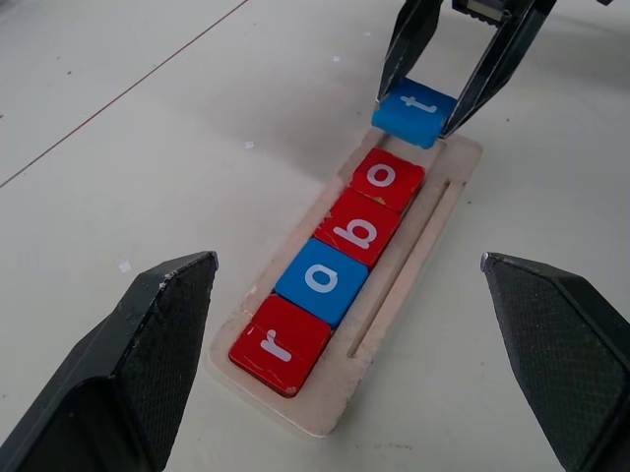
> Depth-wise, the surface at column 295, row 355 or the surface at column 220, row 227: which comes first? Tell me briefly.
The surface at column 295, row 355 is nearer the lens.
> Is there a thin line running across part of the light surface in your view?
Yes, a thin reddish line.
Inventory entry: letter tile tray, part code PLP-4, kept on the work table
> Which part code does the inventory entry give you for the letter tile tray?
PLP-4
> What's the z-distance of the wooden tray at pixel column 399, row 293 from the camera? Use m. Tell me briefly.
0.170 m.
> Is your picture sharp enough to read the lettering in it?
Yes, the letters are clear.
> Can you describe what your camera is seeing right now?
Red and blue lettered tiles sit in a row in a pale tray on a light surface, while a dark gripper at the top holds another tile at the end of the row.
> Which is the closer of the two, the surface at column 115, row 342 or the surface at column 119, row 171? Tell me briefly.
The surface at column 115, row 342 is closer to the camera.
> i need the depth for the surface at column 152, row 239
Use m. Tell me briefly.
Its depth is about 0.186 m.
